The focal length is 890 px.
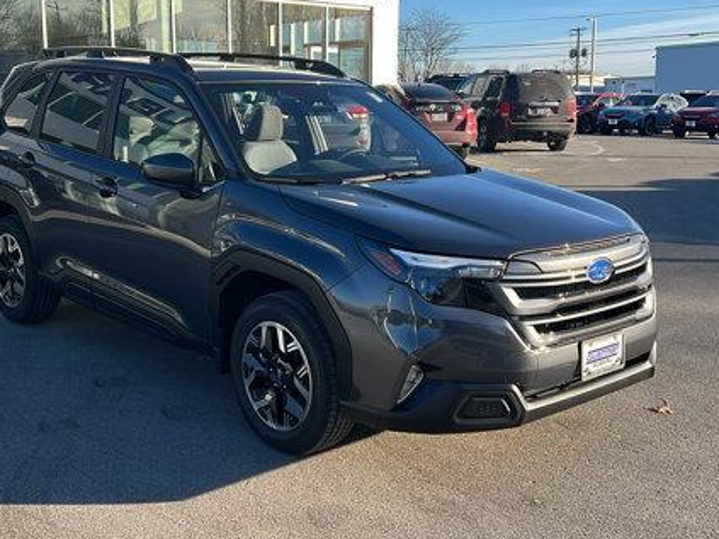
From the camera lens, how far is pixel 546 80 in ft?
69.9

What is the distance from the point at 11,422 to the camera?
434cm

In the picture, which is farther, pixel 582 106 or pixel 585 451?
pixel 582 106

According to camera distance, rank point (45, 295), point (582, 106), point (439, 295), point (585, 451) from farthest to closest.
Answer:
point (582, 106)
point (45, 295)
point (585, 451)
point (439, 295)

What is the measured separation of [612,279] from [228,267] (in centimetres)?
170

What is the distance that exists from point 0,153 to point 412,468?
144 inches

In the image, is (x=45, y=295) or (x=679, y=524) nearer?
(x=679, y=524)

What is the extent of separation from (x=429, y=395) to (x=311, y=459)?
812 millimetres

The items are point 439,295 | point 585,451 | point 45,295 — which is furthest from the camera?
point 45,295

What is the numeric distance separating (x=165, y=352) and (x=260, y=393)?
1.59 m

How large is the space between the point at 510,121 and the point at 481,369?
721 inches

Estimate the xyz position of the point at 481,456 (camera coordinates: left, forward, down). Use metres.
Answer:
(-0.56, 4.12, 0.85)

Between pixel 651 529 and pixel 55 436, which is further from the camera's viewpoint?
pixel 55 436

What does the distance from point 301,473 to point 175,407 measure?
1026mm

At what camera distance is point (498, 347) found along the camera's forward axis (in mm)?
3469

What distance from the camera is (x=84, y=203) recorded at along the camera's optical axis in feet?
16.5

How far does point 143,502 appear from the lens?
141 inches

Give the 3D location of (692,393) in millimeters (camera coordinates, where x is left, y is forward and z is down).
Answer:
(-1816, 4985, 677)

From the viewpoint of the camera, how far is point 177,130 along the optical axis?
4.55m

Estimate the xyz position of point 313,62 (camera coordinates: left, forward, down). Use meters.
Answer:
(0.29, 5.69, -1.33)

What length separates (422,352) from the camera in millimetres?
3446

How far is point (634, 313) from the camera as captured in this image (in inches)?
159

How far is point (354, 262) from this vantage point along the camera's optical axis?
3570 millimetres
